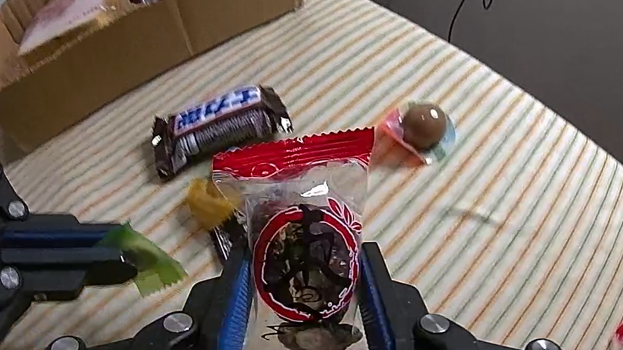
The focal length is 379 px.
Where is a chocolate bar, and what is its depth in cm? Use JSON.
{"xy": [215, 128], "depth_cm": 20.3}
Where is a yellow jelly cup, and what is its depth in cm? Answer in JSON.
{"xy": [207, 201], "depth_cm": 18.3}
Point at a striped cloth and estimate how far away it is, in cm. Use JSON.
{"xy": [544, 198], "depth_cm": 18.1}
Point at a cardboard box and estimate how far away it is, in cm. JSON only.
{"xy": [152, 31], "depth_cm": 22.4}
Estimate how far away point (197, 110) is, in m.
0.21
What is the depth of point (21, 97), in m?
0.19
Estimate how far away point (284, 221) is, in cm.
10.3
